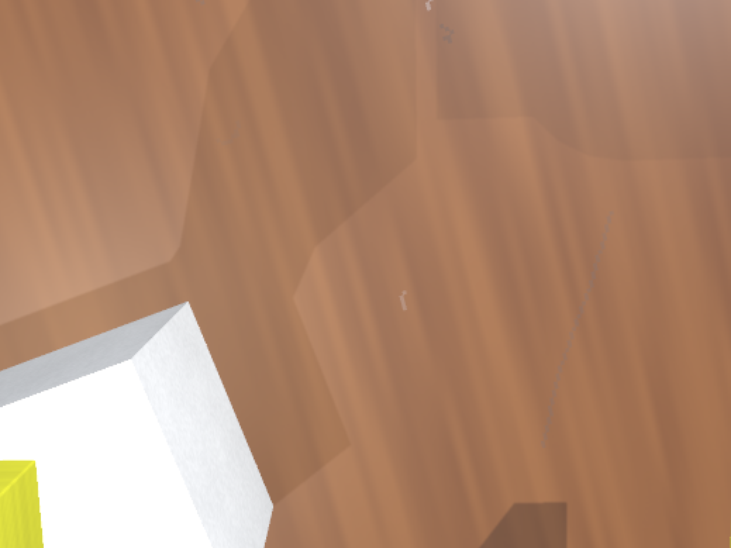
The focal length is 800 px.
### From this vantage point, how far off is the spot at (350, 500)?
0.145 m

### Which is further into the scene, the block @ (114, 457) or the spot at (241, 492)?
The spot at (241, 492)

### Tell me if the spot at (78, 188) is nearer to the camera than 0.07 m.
Nope

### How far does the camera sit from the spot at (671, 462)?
0.144 m

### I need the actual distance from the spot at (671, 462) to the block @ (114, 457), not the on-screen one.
0.096 m

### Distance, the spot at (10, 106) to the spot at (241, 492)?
0.074 m

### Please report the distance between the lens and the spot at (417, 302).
0.138 m

